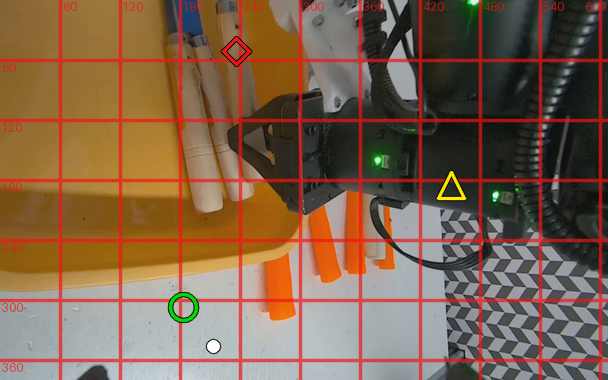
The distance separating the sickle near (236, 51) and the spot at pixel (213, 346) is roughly 24.0 centimetres.
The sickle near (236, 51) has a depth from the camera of 27.2 centimetres.
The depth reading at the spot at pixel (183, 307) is 27.3 centimetres.
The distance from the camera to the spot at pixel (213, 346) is 29.6 centimetres.
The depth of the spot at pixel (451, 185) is 18.0 centimetres.
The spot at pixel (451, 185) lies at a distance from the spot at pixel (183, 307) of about 21.7 centimetres.
